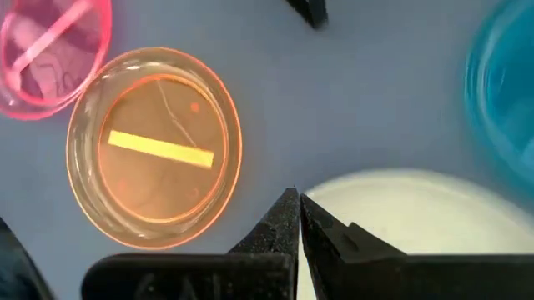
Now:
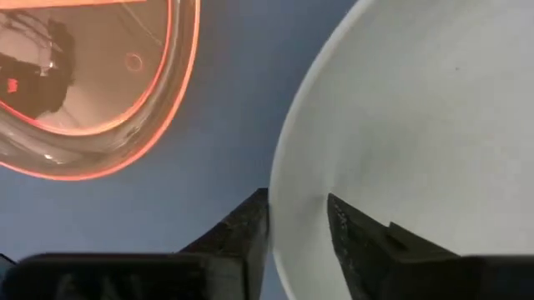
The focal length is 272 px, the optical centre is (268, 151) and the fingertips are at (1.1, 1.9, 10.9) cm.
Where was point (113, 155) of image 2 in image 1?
[179, 237]
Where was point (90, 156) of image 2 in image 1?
[166, 235]
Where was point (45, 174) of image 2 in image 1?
[137, 245]
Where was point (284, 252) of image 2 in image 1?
out of view
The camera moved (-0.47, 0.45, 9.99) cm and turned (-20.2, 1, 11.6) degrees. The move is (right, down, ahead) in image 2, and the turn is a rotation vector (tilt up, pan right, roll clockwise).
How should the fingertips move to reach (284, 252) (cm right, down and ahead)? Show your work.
Match in image 1: out of view, so can't triangulate
Depth by eye ≈ 11.3 cm
Right of the camera = (x - centre x) · depth / focal length = (284 - 268) · 11.3 / 272 = 0.7 cm
Down from the camera = (y - centre y) · depth / focal length = (252 - 151) · 11.3 / 272 = 4.2 cm
From the fingertips = (right, down, depth) - fingertips = (0.7, 4.2, 11.3) - (1.1, 1.9, 10.9) = (-0.4, 2.3, 0.4) cm
If I closed now, would that point be between the fingertips? no
